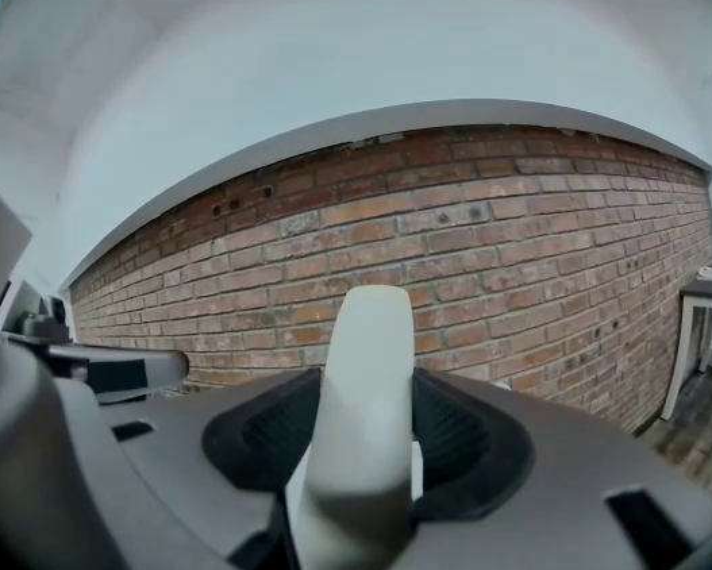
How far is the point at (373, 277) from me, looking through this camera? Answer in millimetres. 494 mm.
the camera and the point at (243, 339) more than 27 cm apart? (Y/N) Y.
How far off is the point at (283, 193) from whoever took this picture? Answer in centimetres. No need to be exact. 52 cm.
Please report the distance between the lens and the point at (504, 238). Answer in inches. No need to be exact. 17 in.
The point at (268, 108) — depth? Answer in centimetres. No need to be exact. 37 cm.
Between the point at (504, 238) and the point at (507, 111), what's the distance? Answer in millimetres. 322 mm.
